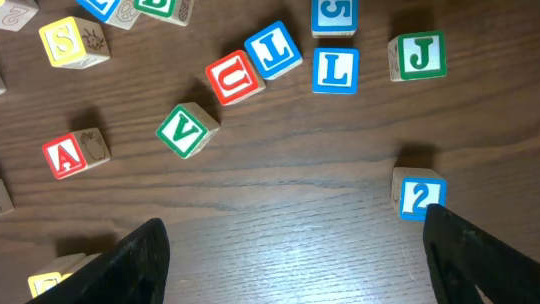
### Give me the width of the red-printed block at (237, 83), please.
32 millimeters

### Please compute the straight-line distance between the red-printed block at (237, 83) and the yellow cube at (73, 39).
126 millimeters

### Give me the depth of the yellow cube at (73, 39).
234 millimeters

